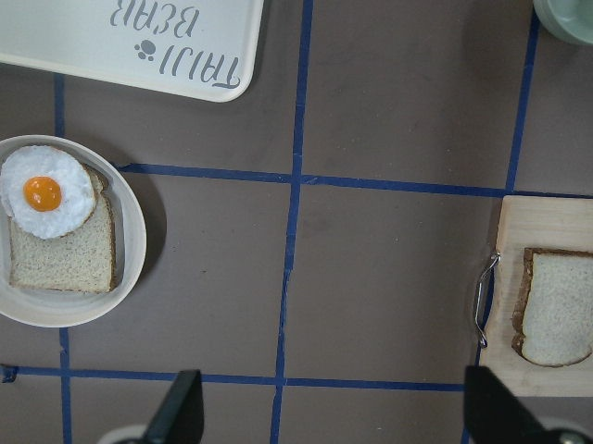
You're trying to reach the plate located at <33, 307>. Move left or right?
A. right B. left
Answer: B.
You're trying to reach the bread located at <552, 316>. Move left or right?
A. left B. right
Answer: B.
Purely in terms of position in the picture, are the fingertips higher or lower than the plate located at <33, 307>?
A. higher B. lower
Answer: B.
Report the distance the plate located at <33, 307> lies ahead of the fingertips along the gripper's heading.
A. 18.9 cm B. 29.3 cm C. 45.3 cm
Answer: B.
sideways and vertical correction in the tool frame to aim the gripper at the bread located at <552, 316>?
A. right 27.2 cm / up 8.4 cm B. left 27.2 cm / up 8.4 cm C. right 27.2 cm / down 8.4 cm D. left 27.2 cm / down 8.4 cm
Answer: C.
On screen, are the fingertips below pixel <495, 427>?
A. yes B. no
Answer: B.
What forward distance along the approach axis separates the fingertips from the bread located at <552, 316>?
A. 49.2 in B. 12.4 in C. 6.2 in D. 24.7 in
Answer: B.
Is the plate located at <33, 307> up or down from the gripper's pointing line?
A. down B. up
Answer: A.
